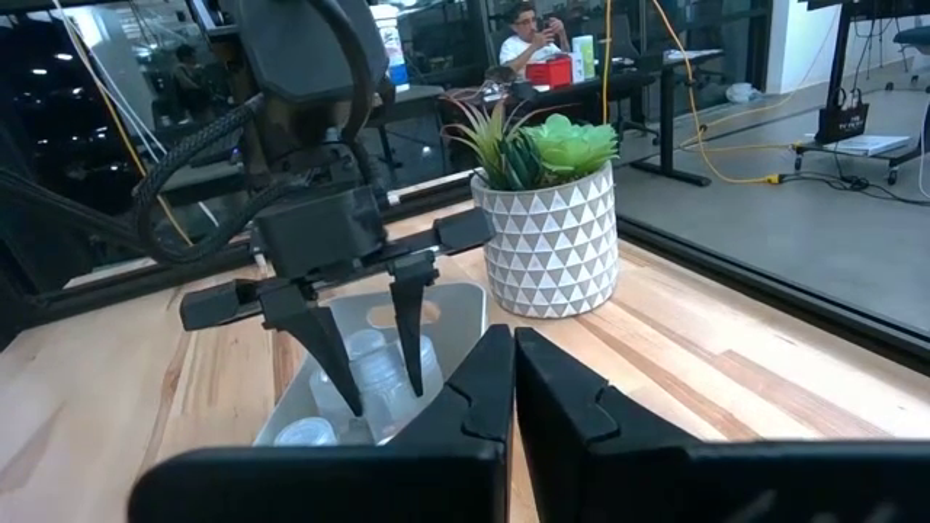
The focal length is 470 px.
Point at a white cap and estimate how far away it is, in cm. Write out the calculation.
Position in the image: (308, 433)
Endpoints: (282, 431), (333, 431)
Apparent size = 333 - 282 = 51 px
Real size: about 2.9 cm
Distance = focal length * real size / apparent size = 470 * 2.9 / 51 = 26.7 cm
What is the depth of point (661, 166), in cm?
336.2
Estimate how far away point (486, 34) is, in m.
3.40
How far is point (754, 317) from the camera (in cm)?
39.1
